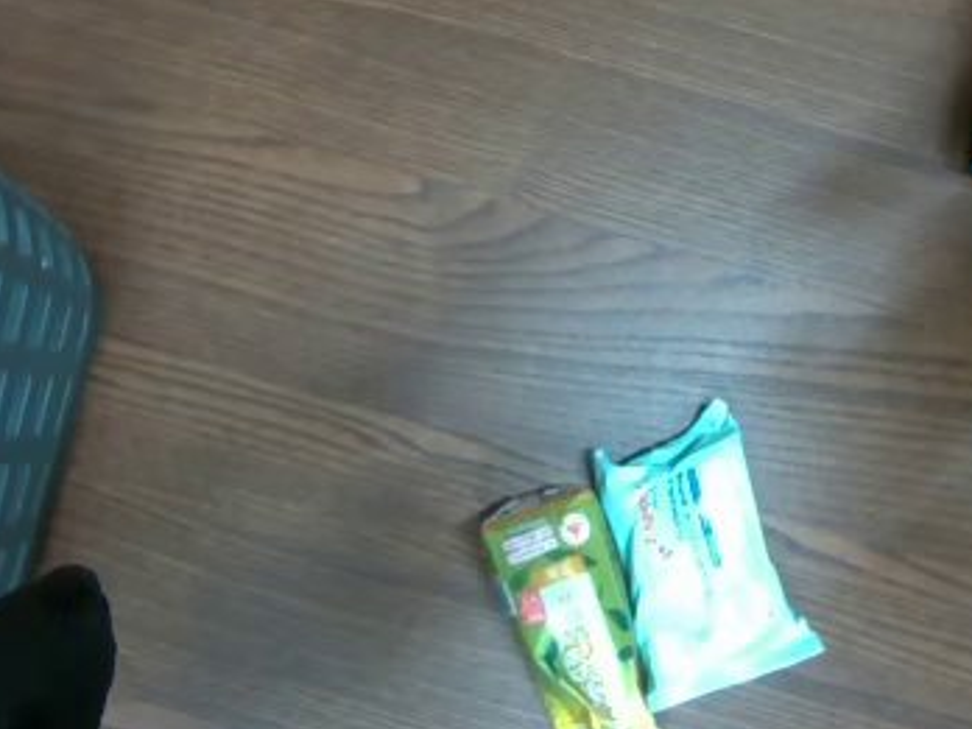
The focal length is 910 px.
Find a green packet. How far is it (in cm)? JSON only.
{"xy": [546, 529], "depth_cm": 41.6}
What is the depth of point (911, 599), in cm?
46.5
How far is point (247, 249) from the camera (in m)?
0.465
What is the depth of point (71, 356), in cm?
41.0
